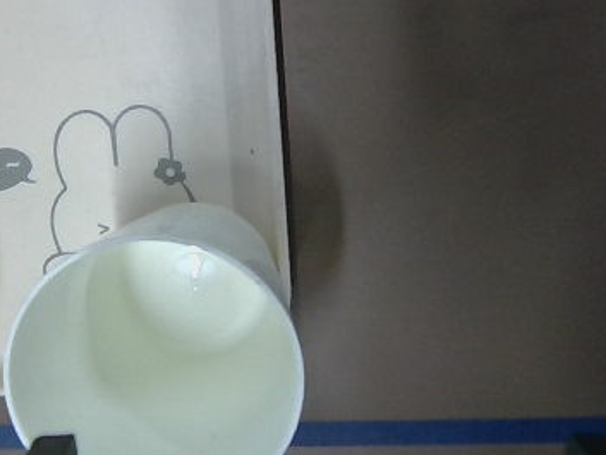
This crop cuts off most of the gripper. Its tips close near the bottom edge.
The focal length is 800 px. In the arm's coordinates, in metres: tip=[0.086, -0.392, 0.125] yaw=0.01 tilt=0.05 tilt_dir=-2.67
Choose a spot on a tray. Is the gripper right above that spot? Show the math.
Tray: pixel (50, 67)
Where the gripper would land: (320, 278)
Gap right in the picture ≈ -0.092 m
Gap up in the picture ≈ 0.077 m
Picture right, in the arm's axes = (cos(yaw), sin(yaw)) = (cos(0.01), sin(0.01)) = (1.000, 0.010)
Picture up, in the arm's axes = (-sin(yaw), cos(yaw)) = (-0.010, 1.000)
Move = gap right * picture right + gap up * picture up = -0.092 * (1.000, 0.010) + 0.077 * (-0.010, 1.000) = (-0.093, 0.076) m
New position = tip + move = (0.086, -0.392) + (-0.093, 0.076) = (-0.007, -0.316) m
Length of the move = sqrt((-0.093)^2 + 0.076^2) = 0.120 m
Lined up (within 0.02 m)? 0.120 >= 0.02, so no
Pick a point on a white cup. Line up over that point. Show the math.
White cup: pixel (153, 349)
Where the gripper would land: (320, 278)
Gap right in the picture ≈ -0.059 m
Gap up in the picture ≈ -0.023 m
Picture right, in the arm's axes = (cos(yaw), sin(yaw)) = (cos(0.01), sin(0.01)) = (1.000, 0.010)
Picture up, in the arm's axes = (-sin(yaw), cos(yaw)) = (-0.010, 1.000)
Move = gap right * picture right + gap up * picture up = -0.059 * (1.000, 0.010) + (-0.023) * (-0.010, 1.000) = (-0.059, -0.024) m
New position = tip + move = (0.086, -0.392) + (-0.059, -0.024) = (0.027, -0.416) m
Length of the move = sqrt((-0.059)^2 + (-0.024)^2) = 0.064 m
Lined up before the move (within 0.02 m)? 0.064 >= 0.02, so no
